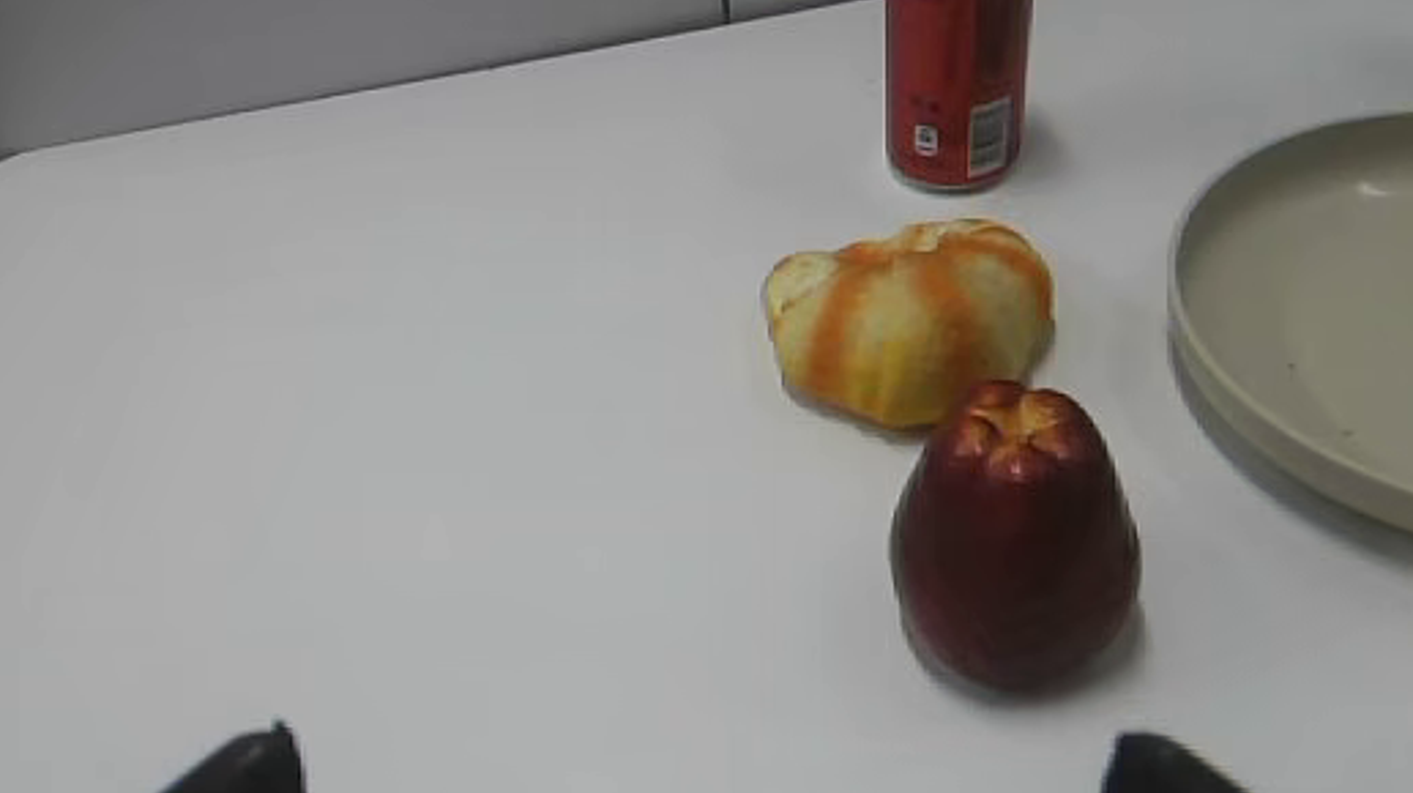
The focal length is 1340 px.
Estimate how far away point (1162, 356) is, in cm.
47.0
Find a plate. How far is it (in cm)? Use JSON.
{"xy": [1354, 277], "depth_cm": 48.0}
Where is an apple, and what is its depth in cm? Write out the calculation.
Pixel: (1012, 545)
Opposite edges: (1015, 384), (1015, 690)
Apparent size = 690 - 384 = 306 px
Real size: about 8.4 cm
Depth = focal length * real size / apparent size = 1340 * 8.4 / 306 = 36.8 cm
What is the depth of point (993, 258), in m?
0.451
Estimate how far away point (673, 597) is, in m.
0.422
